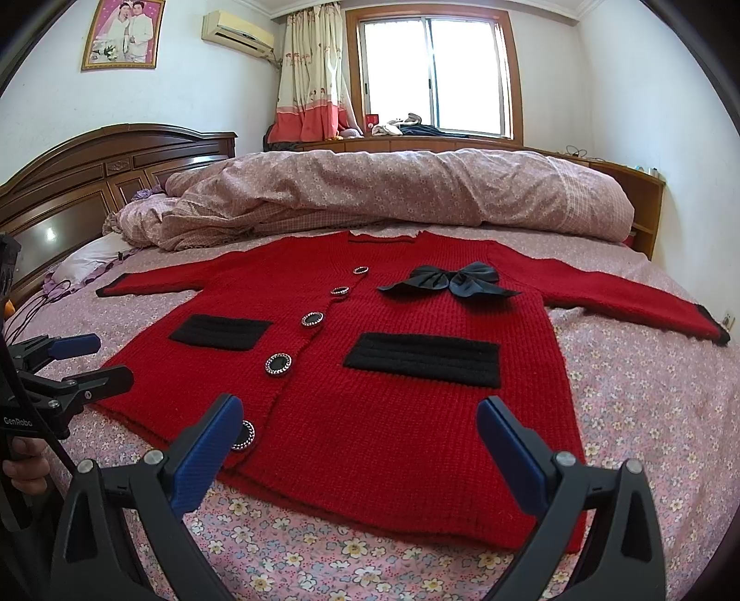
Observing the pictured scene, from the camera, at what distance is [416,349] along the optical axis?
0.718ft

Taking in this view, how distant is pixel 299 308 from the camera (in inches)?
11.57

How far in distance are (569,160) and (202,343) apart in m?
2.39

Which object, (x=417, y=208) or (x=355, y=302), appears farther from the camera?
(x=417, y=208)

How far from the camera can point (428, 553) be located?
0.330 feet

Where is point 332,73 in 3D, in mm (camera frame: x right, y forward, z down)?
(-216, 1798, -2129)

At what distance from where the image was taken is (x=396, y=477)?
0.13 m

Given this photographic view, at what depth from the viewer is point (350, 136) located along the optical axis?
2140mm

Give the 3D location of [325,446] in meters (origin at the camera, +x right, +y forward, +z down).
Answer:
(-0.018, 0.154, 0.076)

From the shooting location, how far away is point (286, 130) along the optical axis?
2114mm

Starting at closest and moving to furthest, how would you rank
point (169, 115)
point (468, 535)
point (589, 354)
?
point (468, 535) → point (589, 354) → point (169, 115)

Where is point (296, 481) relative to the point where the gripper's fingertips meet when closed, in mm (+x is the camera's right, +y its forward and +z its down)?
(-35, 6, 55)

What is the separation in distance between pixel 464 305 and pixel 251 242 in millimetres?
478

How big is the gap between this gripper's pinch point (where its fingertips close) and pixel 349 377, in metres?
0.07

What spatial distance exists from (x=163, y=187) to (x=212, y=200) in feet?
3.10

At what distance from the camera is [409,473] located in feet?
0.44

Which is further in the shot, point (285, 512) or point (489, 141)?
point (489, 141)

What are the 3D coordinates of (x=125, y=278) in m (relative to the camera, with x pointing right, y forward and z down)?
(-0.537, 0.493, -0.088)

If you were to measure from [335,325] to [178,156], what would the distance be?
1830 millimetres

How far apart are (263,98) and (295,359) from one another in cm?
279.5

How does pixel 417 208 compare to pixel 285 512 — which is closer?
pixel 285 512

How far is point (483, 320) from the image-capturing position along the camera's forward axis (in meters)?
0.24

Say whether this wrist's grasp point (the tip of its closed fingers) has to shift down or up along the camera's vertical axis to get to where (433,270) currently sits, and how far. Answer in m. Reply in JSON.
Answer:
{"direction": "up", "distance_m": 0.096}

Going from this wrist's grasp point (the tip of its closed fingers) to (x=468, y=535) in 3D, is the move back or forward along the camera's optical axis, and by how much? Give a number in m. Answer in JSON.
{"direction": "back", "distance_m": 0.030}

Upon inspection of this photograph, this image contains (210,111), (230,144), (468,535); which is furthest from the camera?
(230,144)

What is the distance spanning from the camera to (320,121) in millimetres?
2036

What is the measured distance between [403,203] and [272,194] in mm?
280
